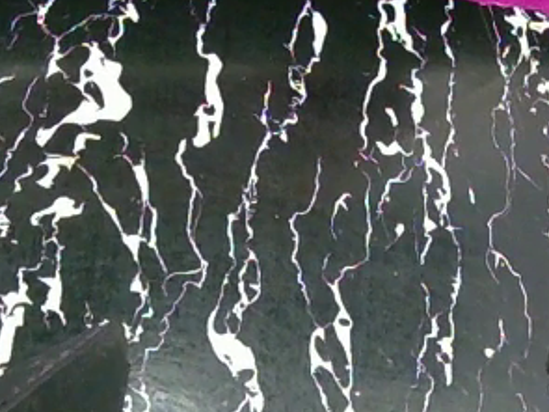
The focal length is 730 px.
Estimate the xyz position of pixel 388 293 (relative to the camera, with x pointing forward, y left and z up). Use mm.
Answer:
(394, -63, -48)

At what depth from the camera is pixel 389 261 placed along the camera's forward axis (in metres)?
0.40

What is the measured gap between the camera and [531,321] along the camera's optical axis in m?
0.43

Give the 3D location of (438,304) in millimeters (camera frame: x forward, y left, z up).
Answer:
(405, -94, -56)

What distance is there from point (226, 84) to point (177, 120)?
0.03 meters

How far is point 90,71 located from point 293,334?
6.33 inches

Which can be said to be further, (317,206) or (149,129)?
(317,206)

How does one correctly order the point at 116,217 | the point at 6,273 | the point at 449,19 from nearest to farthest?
the point at 6,273 < the point at 116,217 < the point at 449,19

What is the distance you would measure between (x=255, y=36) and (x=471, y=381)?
0.23 metres

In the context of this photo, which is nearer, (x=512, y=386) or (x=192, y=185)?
(x=192, y=185)

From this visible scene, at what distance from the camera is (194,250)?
1.173ft

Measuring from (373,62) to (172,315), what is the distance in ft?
0.63

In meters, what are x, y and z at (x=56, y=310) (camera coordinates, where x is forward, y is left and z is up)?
(0.326, 0.094, -0.046)

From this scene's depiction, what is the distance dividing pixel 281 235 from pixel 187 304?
0.06 meters

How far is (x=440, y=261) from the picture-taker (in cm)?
41.3

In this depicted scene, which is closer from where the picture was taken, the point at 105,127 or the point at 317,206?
the point at 105,127

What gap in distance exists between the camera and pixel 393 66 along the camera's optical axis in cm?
43.6

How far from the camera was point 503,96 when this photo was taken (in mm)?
466

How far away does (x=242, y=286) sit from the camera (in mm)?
363

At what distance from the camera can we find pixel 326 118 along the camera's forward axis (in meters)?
0.41

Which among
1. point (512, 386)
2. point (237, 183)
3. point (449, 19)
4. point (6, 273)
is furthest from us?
point (449, 19)

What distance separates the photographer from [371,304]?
0.39 m

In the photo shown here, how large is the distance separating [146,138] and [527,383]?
10.20 inches
